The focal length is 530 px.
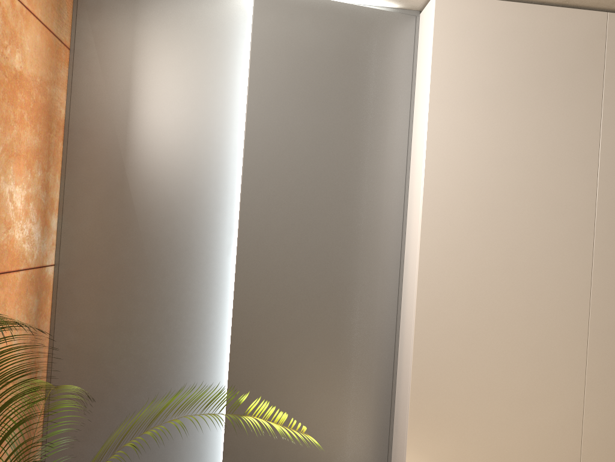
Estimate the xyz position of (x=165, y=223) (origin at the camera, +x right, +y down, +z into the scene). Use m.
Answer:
(-0.65, -0.03, 2.43)

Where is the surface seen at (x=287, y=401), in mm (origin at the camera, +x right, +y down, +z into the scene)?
(-90, 765, 2393)

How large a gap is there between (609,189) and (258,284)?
64.4 inches

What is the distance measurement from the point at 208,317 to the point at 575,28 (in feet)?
6.90

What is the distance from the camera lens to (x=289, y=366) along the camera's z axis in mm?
2393

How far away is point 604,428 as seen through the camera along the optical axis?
2391 mm

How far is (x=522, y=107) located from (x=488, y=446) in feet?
4.92

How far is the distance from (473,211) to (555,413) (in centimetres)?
97

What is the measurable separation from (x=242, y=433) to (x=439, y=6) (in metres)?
2.06

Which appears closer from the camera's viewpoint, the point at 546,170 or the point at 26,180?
the point at 26,180

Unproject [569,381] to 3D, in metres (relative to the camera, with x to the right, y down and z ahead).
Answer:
(1.17, 0.67, 2.38)

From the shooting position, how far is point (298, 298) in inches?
94.6

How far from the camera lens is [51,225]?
2.33 metres

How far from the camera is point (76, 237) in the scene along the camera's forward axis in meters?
2.40

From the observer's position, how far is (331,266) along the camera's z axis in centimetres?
244

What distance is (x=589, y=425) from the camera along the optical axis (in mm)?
2384

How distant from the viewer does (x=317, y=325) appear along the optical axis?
2427 millimetres

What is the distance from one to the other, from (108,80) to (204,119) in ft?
1.51

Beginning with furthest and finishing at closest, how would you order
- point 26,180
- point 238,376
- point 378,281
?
point 378,281 > point 238,376 > point 26,180

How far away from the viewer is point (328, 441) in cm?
244

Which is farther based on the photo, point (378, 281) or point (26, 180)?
point (378, 281)

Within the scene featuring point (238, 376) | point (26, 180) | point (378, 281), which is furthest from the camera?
point (378, 281)

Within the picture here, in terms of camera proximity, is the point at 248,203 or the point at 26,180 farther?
the point at 248,203
